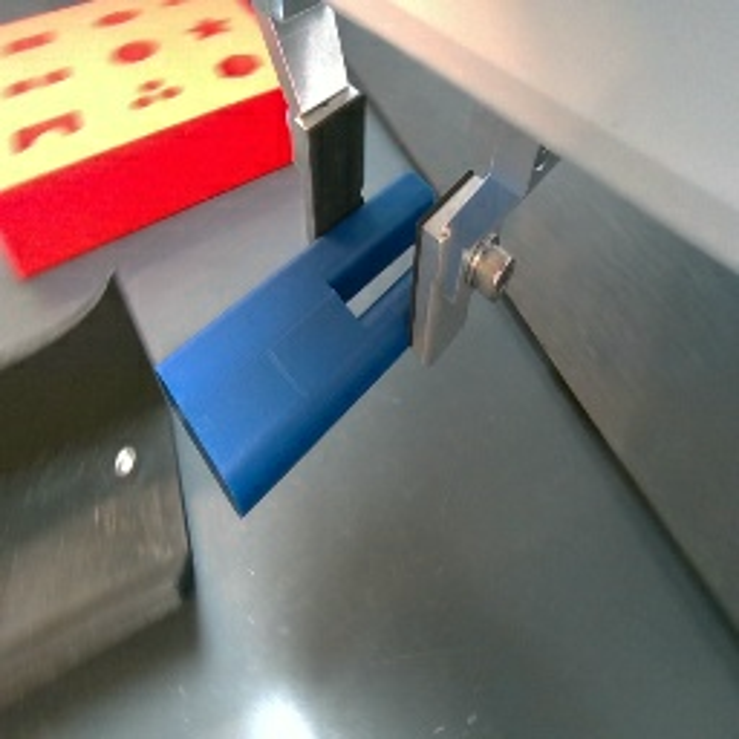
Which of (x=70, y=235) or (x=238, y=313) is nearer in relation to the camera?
(x=238, y=313)

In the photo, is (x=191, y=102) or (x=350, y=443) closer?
(x=350, y=443)

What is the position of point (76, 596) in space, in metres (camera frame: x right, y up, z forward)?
(-0.124, -0.074, 0.195)

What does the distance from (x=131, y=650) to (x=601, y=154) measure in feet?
0.70

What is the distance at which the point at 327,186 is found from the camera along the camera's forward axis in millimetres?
147

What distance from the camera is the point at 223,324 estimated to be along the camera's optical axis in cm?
13.4

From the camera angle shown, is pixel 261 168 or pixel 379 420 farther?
pixel 261 168

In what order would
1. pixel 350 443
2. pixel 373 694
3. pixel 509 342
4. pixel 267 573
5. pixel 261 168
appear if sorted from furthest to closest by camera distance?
pixel 261 168
pixel 509 342
pixel 350 443
pixel 267 573
pixel 373 694

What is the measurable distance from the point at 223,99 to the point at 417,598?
28.8 cm

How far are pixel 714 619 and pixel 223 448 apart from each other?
212 mm

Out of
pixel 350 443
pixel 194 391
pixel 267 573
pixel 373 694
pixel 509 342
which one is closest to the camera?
pixel 194 391

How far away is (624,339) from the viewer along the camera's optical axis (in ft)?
0.74

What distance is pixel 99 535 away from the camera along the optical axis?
0.684ft

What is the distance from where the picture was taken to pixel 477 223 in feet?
0.39

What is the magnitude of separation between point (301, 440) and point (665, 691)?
0.17 meters

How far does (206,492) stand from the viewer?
226 millimetres

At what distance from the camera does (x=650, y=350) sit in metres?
0.22

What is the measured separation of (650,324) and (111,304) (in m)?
0.26

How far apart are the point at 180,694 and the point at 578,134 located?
201mm

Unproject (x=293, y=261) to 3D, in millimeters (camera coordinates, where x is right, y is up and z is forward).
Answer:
(-22, 27, 148)

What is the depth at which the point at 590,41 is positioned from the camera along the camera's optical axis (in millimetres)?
61

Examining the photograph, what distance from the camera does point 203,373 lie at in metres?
0.13

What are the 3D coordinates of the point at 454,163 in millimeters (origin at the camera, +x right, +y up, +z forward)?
(69, 114, 330)
